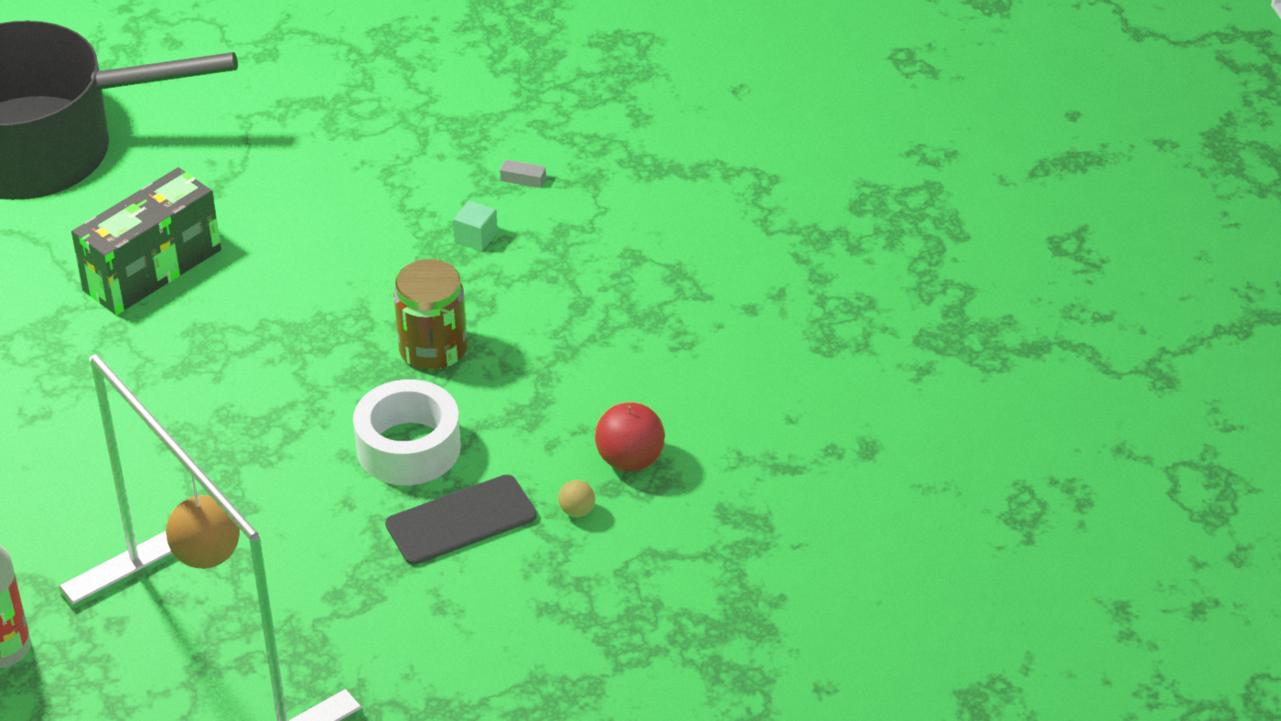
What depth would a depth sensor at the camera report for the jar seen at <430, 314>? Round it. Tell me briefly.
10ft from the camera.
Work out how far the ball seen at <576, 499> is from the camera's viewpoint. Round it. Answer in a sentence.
Its depth is about 10ft.
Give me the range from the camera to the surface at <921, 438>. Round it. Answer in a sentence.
The depth is 10ft.
